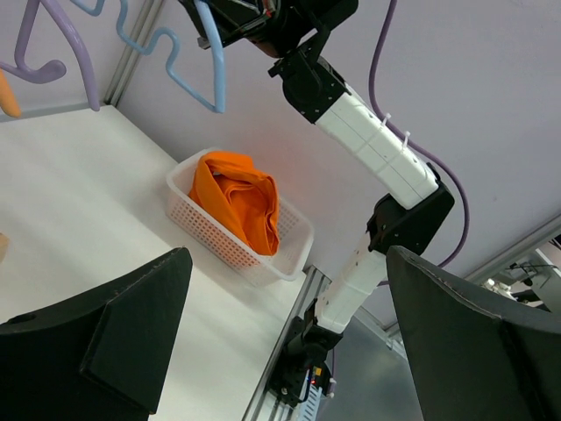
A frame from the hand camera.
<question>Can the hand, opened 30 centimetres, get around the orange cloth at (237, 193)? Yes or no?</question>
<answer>yes</answer>
